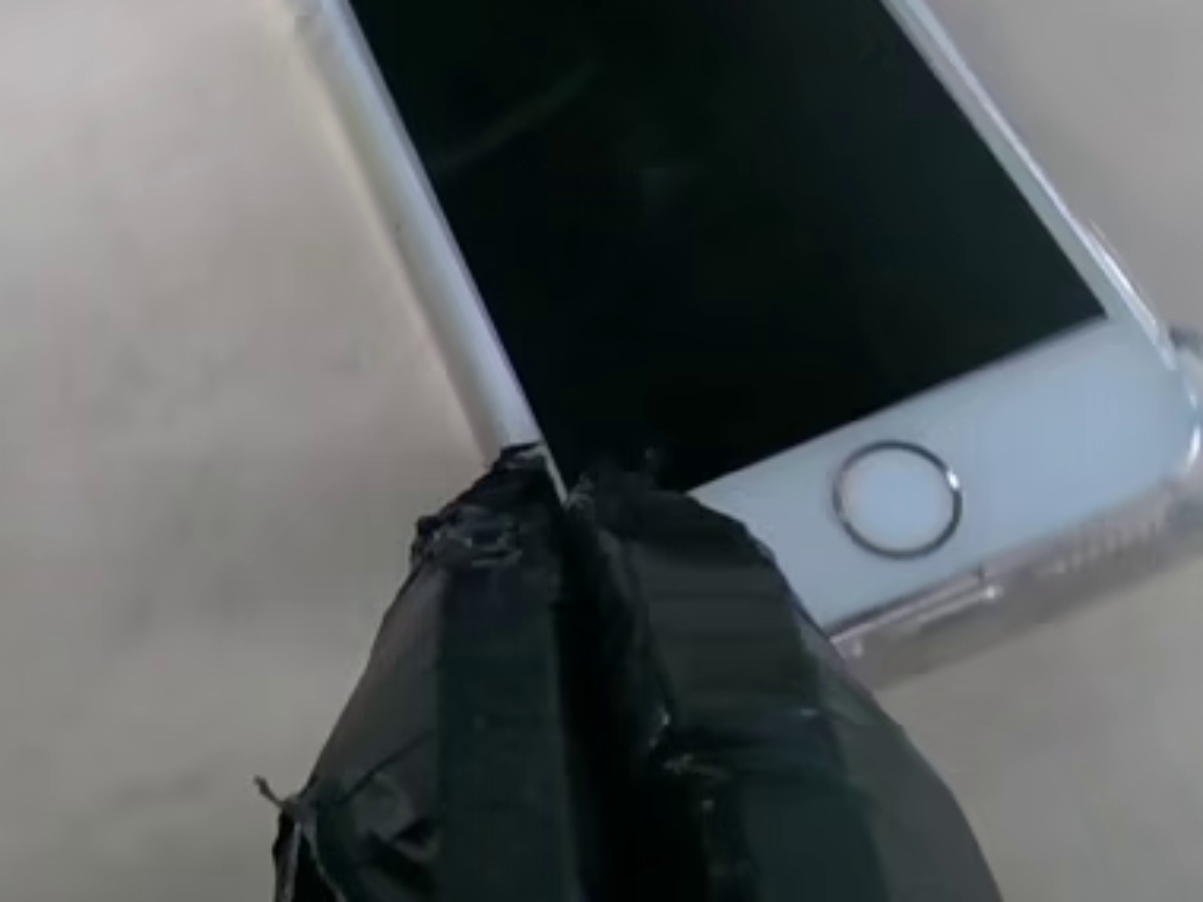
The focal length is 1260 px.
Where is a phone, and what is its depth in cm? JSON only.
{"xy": [906, 356], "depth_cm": 10.6}
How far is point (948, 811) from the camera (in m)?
0.06
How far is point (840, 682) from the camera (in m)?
0.07
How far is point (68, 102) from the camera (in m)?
0.14
